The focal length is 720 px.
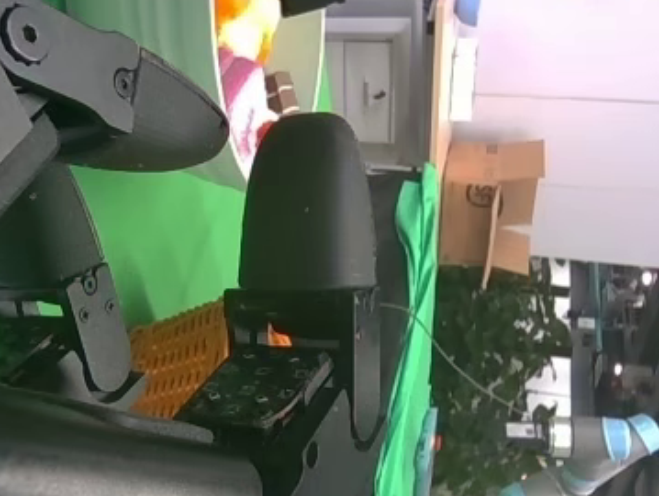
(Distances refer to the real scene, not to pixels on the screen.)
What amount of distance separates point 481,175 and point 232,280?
7.118ft

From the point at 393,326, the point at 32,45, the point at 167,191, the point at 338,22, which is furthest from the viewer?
the point at 338,22

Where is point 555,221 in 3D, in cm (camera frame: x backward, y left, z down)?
(-307.1, -93.4, -10.6)

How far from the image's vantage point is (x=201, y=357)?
0.367m

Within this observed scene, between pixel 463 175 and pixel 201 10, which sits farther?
pixel 463 175

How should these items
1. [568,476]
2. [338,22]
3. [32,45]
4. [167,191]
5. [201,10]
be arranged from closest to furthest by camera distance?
[32,45] < [201,10] < [167,191] < [568,476] < [338,22]

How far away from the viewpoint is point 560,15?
2518 mm

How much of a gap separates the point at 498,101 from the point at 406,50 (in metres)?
0.535

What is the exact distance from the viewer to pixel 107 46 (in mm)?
93

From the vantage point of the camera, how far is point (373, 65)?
96.65 inches

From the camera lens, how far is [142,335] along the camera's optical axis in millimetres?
428

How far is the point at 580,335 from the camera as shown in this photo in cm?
609.9

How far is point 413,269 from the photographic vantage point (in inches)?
51.37

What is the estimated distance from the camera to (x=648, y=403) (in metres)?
6.078

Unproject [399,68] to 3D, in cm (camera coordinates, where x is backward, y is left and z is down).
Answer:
(-245.1, -22.7, -59.3)

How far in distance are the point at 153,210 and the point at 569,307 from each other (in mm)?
5911

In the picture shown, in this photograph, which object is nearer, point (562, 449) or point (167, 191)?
point (167, 191)

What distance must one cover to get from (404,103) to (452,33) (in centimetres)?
27.6

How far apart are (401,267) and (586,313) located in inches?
203.52

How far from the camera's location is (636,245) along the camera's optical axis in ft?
10.071

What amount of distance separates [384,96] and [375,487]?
1.737 meters

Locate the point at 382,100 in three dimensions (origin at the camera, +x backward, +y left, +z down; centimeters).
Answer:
(-252.7, -17.8, -50.6)

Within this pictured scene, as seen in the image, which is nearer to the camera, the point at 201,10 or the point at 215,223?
the point at 201,10
